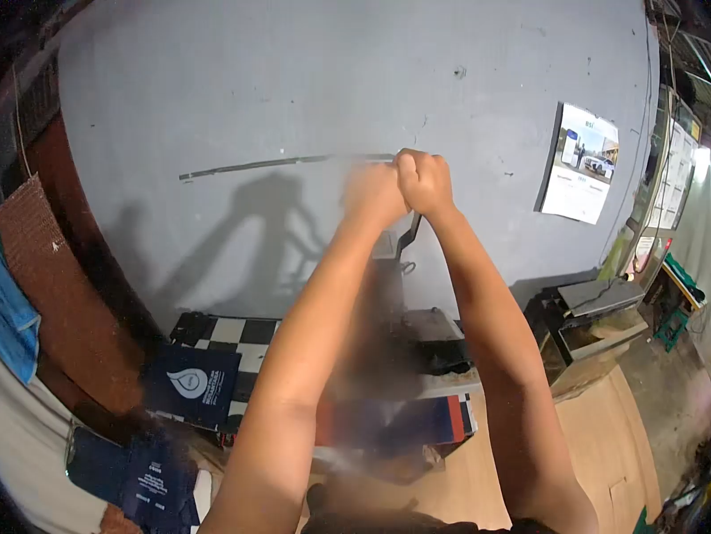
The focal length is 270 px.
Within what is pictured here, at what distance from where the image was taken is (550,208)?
32.75 inches

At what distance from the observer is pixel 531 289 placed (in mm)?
1202

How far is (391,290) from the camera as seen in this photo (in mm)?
770

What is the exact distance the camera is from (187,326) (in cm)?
105.3

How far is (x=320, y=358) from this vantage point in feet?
1.027

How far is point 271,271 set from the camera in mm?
995

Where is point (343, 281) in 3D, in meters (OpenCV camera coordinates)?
(-0.015, 0.018, 0.342)

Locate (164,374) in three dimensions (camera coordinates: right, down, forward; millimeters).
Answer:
(-737, 415, 799)

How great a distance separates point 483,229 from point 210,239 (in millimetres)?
1046

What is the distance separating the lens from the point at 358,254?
1.161ft

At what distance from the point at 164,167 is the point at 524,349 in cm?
114.8

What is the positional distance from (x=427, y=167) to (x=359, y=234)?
0.132m

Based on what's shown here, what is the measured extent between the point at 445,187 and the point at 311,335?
0.271 metres

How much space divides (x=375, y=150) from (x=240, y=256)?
2.050 ft

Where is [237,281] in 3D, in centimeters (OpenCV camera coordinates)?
(-48.5, 5.8, 104.5)

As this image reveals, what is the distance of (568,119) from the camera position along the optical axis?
0.611 meters

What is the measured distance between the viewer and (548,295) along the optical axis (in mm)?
930

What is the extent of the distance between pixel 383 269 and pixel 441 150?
40.8cm
